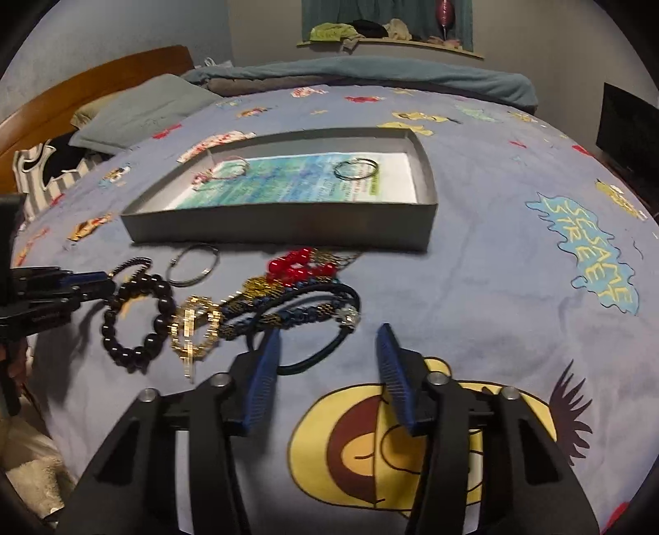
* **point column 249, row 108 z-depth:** 685 millimetres.
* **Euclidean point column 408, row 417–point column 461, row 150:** 356 millimetres.
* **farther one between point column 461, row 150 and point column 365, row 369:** Point column 461, row 150.
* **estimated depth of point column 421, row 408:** 64 millimetres.
